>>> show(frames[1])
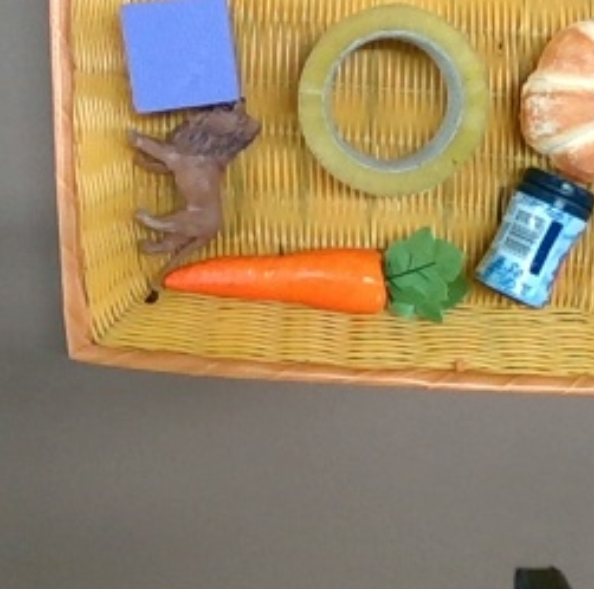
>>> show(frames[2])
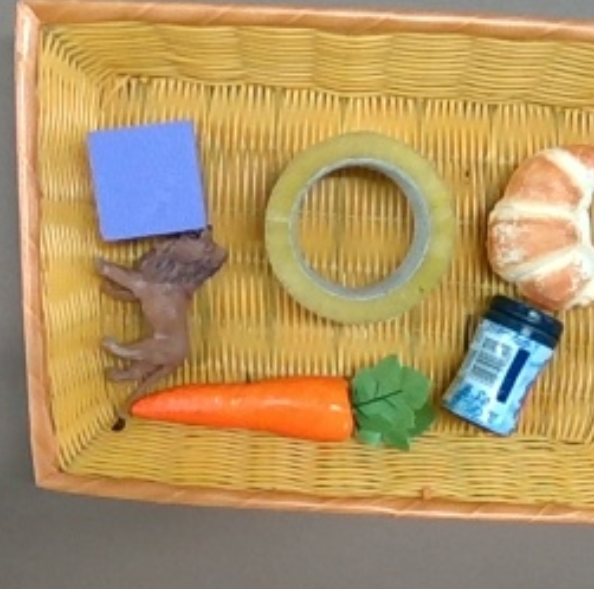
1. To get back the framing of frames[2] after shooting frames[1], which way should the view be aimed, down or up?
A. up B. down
A
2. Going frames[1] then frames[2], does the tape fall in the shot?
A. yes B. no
A
